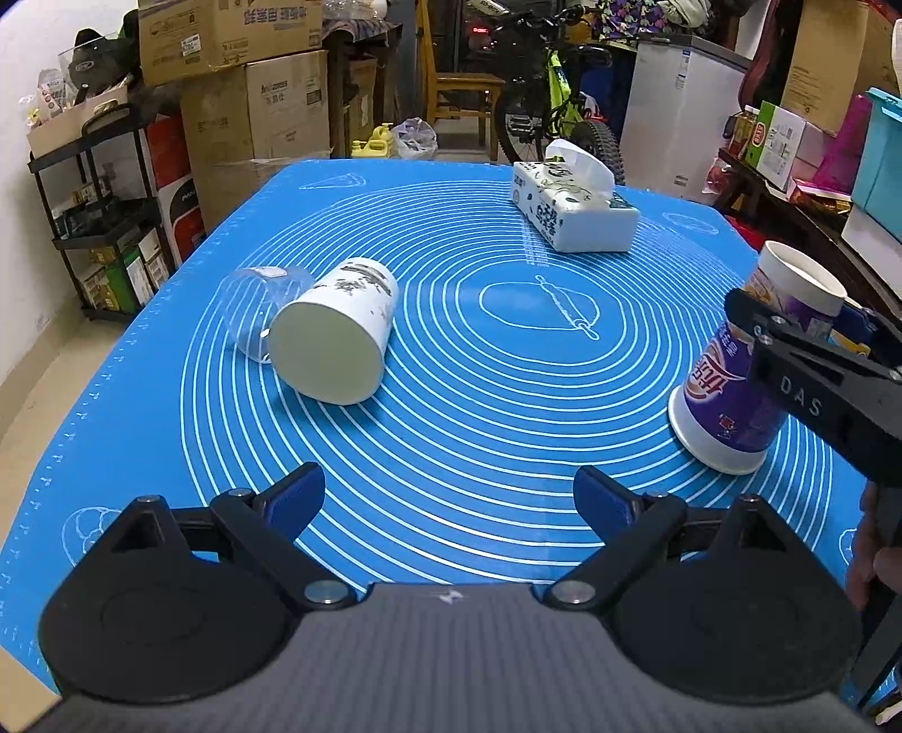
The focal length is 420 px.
Query: From the camera, which is not to the right of the other, the white cup located at 327,339 or the tall purple paper cup located at 721,416?
a. the tall purple paper cup b. the white cup
Result: b
Query: To push the white cup located at 327,339 toward the tall purple paper cup located at 721,416, which side of the white cup located at 327,339 does my hand go on, right or left, from the camera's view?
a. right b. left
Result: b
